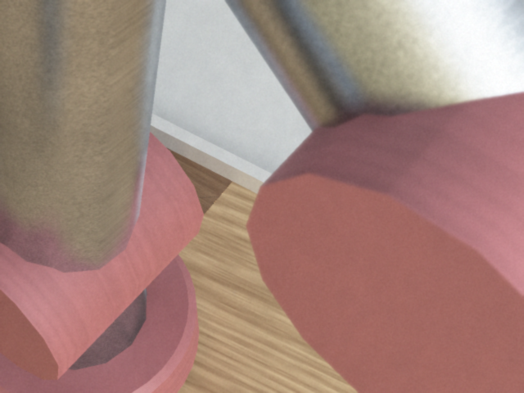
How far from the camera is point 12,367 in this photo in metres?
0.622

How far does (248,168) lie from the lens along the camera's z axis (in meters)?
0.713

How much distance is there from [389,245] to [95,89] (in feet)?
0.595

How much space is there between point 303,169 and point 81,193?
8.95 inches

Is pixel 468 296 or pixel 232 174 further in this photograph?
pixel 232 174

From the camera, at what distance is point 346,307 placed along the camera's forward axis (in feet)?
0.931

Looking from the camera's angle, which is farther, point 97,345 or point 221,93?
point 221,93

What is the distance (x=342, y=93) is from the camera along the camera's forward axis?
0.856 ft

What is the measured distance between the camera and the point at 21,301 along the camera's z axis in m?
0.521

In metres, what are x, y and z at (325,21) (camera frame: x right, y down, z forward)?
(0.013, -0.036, 0.251)

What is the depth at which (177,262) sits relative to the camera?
25.81 inches

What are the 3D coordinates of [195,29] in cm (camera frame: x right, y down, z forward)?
(-4.3, -10.6, 78.8)

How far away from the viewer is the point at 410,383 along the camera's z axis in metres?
0.290

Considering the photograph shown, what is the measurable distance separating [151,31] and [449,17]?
0.570 ft

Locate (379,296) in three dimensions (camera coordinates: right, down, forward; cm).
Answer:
(2.6, 2.2, 27.0)

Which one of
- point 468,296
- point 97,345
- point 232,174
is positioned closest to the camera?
point 468,296

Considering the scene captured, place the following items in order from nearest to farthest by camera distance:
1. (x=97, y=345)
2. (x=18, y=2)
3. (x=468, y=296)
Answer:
(x=468, y=296) < (x=18, y=2) < (x=97, y=345)

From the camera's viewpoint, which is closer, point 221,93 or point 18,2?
point 18,2

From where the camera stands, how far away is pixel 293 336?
67.0 cm

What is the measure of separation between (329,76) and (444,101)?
25mm

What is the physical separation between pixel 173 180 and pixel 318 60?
311 millimetres

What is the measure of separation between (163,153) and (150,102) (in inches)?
4.03

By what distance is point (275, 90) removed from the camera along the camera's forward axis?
0.760 metres
